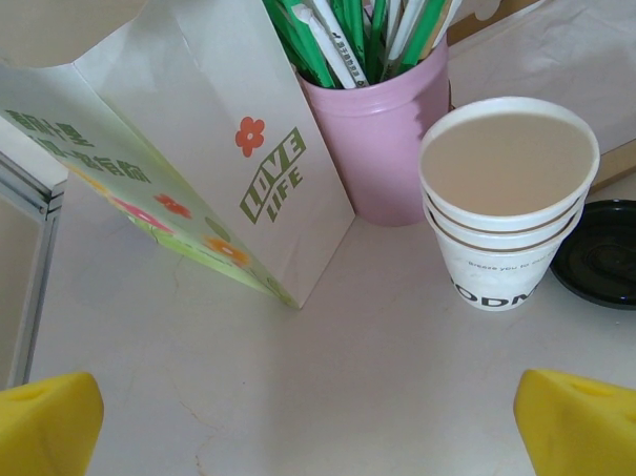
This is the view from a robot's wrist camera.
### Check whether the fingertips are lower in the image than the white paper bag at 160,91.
Yes.

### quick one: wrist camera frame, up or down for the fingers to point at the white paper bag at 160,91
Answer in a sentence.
The gripper, to aim squarely at the white paper bag at 160,91, must move in the image up.

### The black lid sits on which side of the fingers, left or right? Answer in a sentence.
With the gripper as reference, the black lid sits to the right.

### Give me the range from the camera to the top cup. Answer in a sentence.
The camera sees the top cup at a depth of 0.223 metres.

